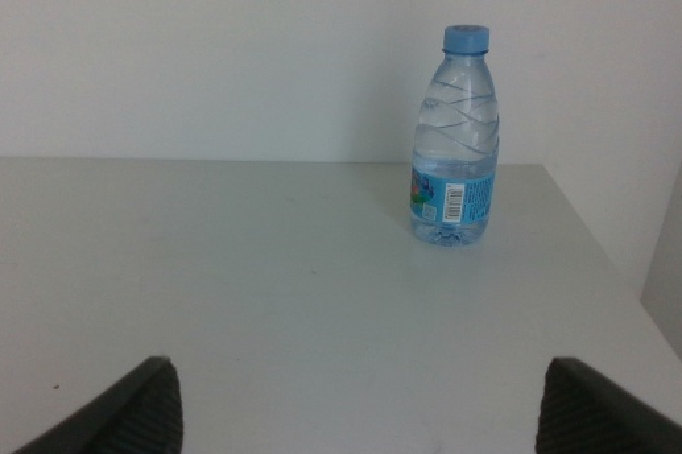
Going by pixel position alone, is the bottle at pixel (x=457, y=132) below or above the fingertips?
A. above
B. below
A

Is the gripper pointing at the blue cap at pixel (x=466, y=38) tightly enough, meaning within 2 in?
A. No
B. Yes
A

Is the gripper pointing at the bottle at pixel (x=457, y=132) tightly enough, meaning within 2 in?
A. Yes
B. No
B

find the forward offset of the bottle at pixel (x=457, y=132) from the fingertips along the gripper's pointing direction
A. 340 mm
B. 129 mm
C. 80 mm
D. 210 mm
A

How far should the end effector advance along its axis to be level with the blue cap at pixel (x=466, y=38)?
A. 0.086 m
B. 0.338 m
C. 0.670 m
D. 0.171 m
B

